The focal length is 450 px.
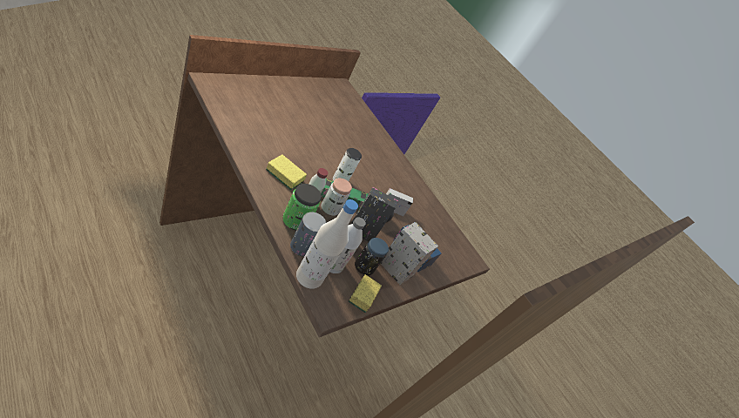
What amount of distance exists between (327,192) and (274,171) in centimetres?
17.6

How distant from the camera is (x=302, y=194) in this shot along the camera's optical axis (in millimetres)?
1231

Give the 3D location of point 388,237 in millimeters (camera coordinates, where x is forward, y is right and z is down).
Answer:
(1443, 60, 91)

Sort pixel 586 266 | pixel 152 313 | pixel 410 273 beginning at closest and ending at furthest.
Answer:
pixel 586 266, pixel 410 273, pixel 152 313

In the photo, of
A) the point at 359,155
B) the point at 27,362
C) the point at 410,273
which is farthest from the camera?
the point at 27,362

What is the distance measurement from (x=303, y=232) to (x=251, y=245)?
3.859ft

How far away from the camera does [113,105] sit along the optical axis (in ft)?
8.224

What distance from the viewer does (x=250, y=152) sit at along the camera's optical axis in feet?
4.713

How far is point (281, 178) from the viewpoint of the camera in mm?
1396

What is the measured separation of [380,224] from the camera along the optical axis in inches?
52.58

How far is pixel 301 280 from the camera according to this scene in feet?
3.872

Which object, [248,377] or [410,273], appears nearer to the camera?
[410,273]

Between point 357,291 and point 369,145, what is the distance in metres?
0.703

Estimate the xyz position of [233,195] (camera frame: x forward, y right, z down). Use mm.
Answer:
(2235, -677, -67)

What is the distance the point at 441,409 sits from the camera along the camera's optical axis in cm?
211.0

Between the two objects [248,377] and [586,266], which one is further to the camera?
[248,377]

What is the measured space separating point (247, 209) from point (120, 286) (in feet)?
2.356

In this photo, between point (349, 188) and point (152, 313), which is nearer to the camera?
point (349, 188)

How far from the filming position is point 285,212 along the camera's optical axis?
1.285 meters

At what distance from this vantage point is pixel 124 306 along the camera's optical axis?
5.977ft

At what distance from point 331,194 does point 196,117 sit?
753 mm

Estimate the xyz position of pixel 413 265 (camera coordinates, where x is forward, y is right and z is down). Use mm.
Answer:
(1268, 124, 158)

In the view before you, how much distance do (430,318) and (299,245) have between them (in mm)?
1427
